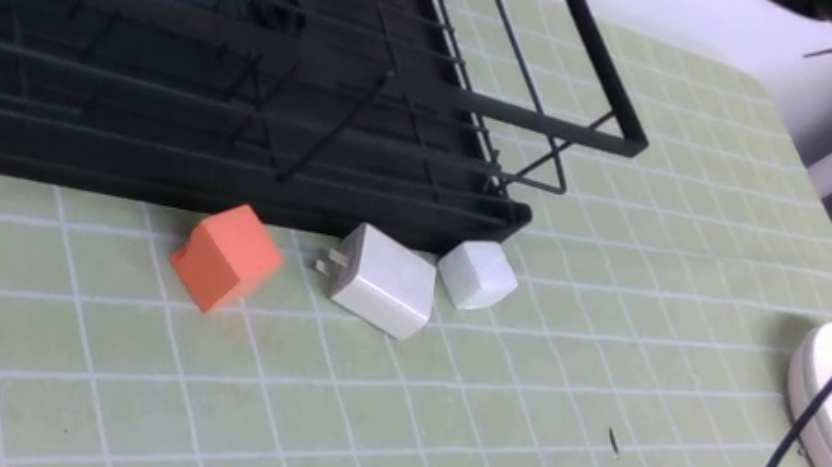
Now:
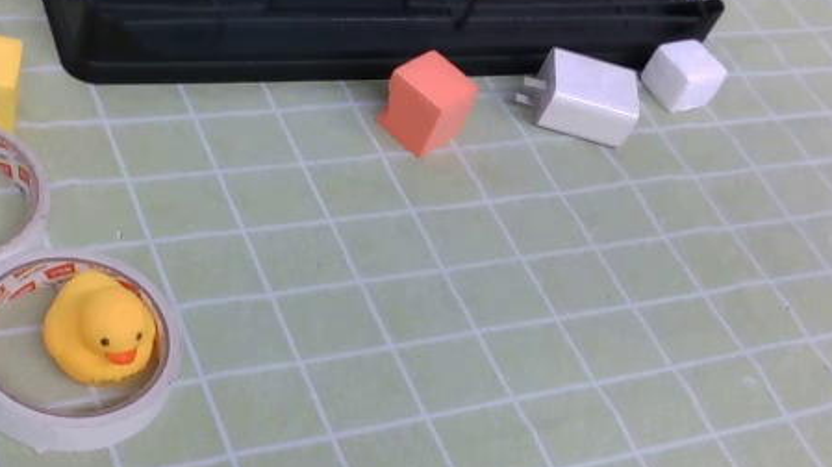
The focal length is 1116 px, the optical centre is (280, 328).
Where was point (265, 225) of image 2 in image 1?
[18, 370]
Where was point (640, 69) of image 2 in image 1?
[440, 255]
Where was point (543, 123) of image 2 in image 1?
[337, 299]
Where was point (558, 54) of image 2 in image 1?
[368, 232]
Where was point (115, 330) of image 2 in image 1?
out of view
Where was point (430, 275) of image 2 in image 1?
[184, 461]
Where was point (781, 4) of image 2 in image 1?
[578, 207]
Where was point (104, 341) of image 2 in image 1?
out of view
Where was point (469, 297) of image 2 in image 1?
out of view
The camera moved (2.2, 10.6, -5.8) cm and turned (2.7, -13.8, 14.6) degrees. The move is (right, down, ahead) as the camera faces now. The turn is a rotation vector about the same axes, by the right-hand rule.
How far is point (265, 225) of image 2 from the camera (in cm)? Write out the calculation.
In image 1: (18, 370)
Lens distortion: small
With the camera's turn undone = (18, 370) rotated by (-2.7, 13.8, -14.6) degrees = (313, 450)
Disparity in y = 450 - 225 = 225 px
Pixels from centre = 450 - 328 = 122 px
Depth = (focal length · move down - pixels from centre · move ahead) / disparity = (1116 · 10.6 - 122 · (-5.8)) / 225 = (11829.6 - (-707.6)) / 225 = 12537.2 / 225 = 55.7 cm
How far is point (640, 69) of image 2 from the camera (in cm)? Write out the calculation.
In image 1: (440, 255)
Lens distortion: small
With the camera's turn undone = (440, 255) rotated by (-2.7, 13.8, -14.6) degrees = (707, 228)
Disparity in y = 228 - 69 = 159 px
Pixels from centre = 228 - 328 = -100 px
Depth = (focal length · move down - pixels from centre · move ahead) / disparity = (1116 · 10.6 - (-100) · (-5.8)) / 159 = (11829.6 - 580) / 159 = 11249.6 / 159 = 70.8 cm
